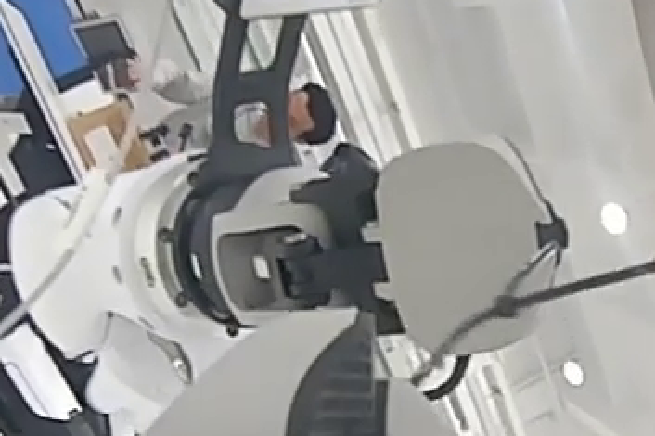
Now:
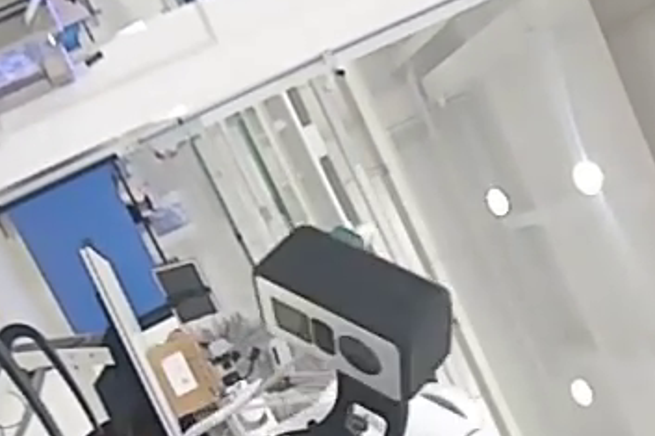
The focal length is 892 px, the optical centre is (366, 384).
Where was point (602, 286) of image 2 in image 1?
[547, 80]
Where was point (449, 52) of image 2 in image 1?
out of view
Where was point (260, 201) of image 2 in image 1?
out of view
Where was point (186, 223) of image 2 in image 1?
out of view
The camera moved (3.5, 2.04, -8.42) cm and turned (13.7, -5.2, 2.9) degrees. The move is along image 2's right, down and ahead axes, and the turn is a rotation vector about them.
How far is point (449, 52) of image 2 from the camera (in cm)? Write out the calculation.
In image 1: out of view, so can't triangulate
Estimated depth ≈ 560.1 cm
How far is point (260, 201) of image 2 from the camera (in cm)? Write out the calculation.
In image 1: out of view, so can't triangulate
Estimated depth ≈ 607.9 cm
